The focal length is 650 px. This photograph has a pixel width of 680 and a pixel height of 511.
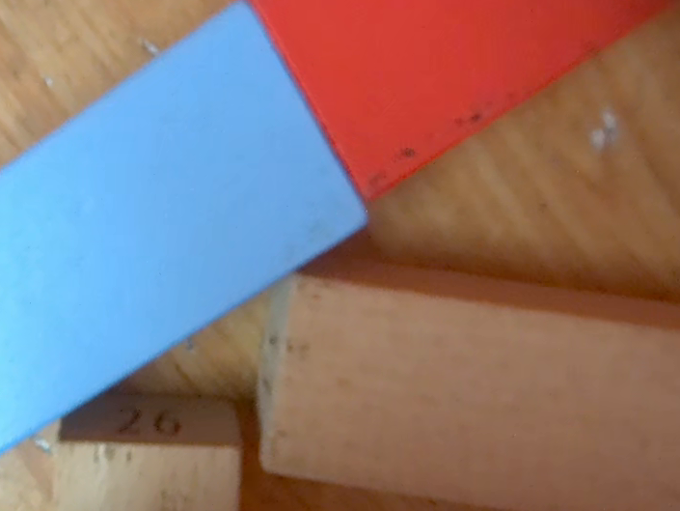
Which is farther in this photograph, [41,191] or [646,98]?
[646,98]

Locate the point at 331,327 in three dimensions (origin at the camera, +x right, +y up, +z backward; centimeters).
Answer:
(-0.2, -0.8, -8.3)

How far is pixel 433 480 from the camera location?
0.09 m

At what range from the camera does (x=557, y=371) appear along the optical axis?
9.0cm

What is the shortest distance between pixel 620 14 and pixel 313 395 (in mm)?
52

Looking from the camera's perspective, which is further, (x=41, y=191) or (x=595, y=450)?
(x=595, y=450)

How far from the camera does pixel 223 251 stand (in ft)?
0.25

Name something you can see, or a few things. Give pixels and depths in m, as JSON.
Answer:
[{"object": "blue block", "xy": [101, 231], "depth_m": 0.073}, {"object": "pale wood block", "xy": [149, 501], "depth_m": 0.081}]

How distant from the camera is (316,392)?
84 mm

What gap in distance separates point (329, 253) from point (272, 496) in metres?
0.04

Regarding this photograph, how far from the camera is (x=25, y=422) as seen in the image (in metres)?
0.08

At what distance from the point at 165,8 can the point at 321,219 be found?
34 mm

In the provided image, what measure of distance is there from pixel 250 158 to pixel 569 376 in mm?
46

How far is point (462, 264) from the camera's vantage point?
0.10 metres

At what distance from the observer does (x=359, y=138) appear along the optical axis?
0.257ft

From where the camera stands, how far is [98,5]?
81 mm

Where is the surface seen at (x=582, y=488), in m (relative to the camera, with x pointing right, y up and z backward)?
(0.028, -0.027, -0.094)
